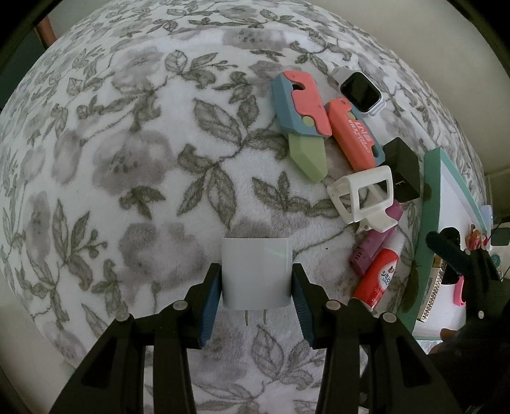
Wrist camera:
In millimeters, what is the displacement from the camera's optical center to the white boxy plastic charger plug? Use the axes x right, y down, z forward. (1, 31, 108)
